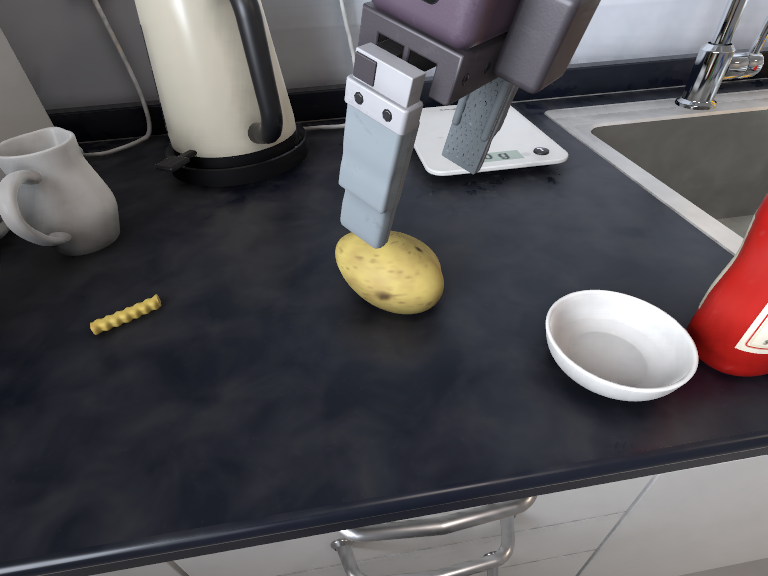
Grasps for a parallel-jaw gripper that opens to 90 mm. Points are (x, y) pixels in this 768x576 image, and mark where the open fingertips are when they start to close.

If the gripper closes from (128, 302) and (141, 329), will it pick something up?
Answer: Yes

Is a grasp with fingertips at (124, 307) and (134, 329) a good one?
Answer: Yes

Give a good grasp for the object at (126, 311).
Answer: [[64, 343], [187, 297]]

